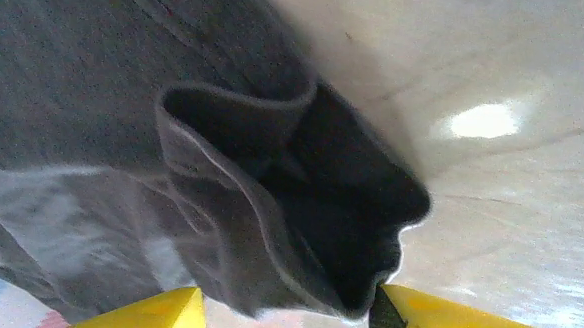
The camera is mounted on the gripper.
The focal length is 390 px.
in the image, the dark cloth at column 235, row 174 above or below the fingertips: above
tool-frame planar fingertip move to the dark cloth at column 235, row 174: left 12 mm, then up 29 mm
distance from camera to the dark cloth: 89 mm
